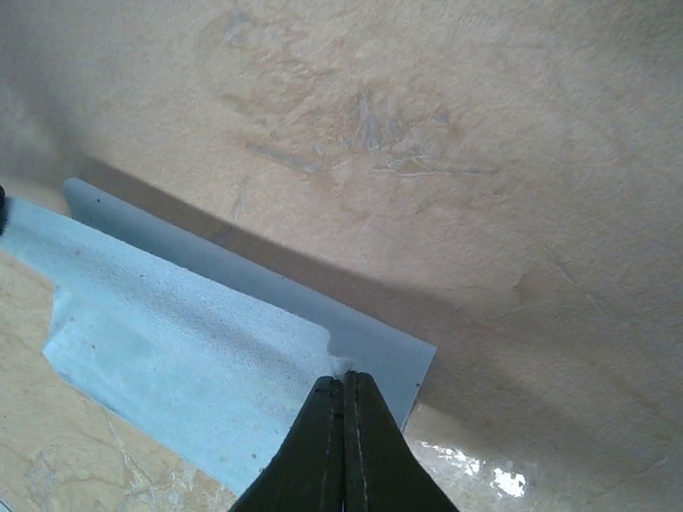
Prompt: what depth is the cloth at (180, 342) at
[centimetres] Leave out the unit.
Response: 12.9

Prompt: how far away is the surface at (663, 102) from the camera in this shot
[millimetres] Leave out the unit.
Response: 93

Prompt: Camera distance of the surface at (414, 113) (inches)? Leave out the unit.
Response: 4.4

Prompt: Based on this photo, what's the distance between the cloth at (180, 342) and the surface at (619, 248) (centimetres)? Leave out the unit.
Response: 12.3

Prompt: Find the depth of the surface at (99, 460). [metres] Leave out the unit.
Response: 0.155

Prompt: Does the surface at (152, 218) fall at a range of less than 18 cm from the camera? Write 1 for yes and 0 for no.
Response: 1

